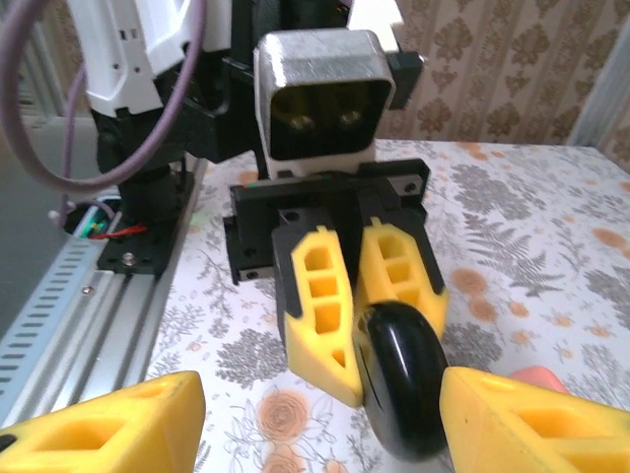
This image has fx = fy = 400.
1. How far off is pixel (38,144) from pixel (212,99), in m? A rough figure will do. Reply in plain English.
The distance separating pixel (212,99) and pixel (38,144) is roughly 0.51 m.
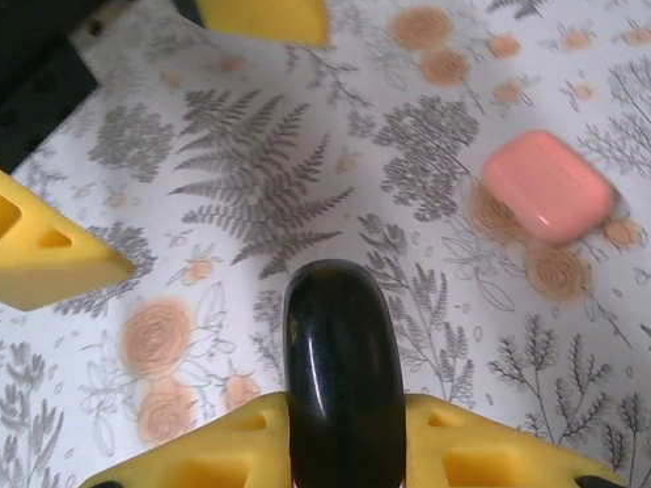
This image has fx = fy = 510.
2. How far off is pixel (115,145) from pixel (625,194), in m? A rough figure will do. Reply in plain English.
The distance separating pixel (625,194) and pixel (115,145) is roughly 0.30 m.
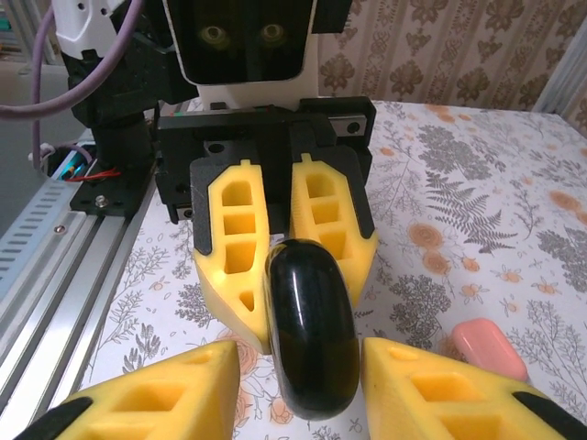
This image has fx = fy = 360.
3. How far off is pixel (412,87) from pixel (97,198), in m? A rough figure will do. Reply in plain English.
The distance separating pixel (97,198) and pixel (412,87) is roughly 0.62 m.
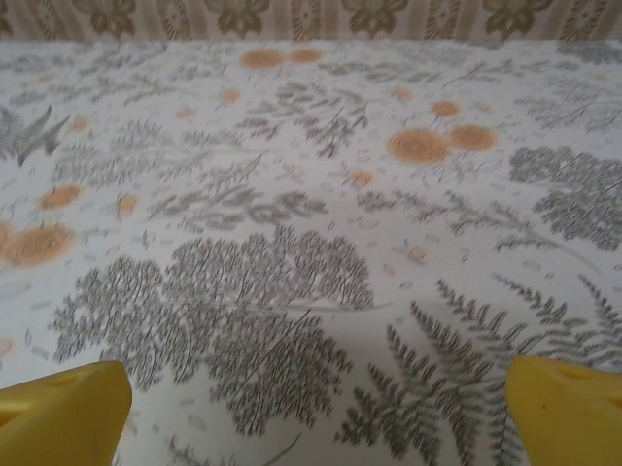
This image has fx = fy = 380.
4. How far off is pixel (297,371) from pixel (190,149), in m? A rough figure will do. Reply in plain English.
The distance separating pixel (190,149) and pixel (297,371) is roughly 0.18 m.
